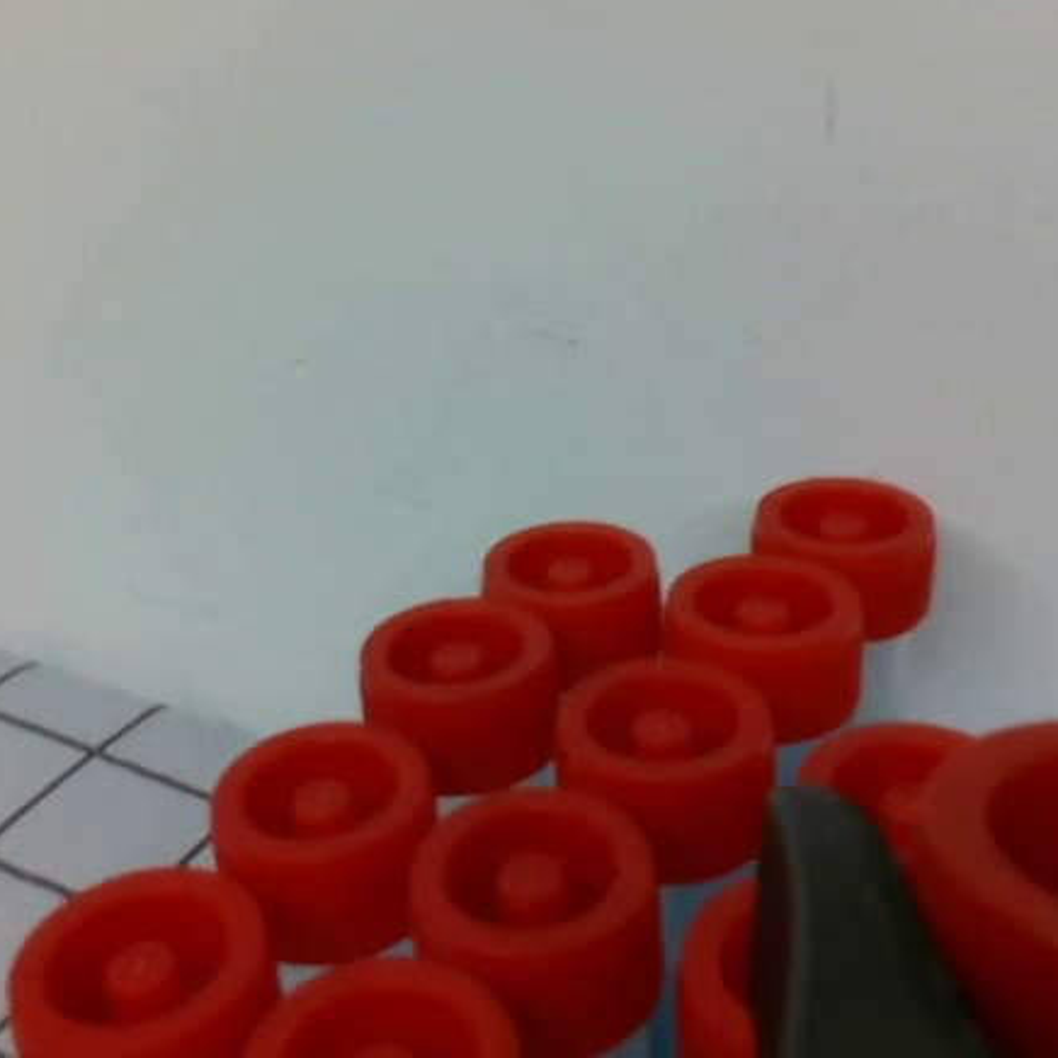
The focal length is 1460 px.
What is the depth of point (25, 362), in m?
0.40
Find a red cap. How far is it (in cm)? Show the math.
Pixel: (151, 967)
Opposite edges: (13, 963), (272, 963)
Apparent size = 272 - 13 = 259 px
Real size ≈ 3.1 cm
Depth = focal length · real size / apparent size = 1460 · 3.1 / 259 = 17.5 cm
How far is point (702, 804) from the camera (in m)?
0.17
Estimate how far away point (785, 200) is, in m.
0.27
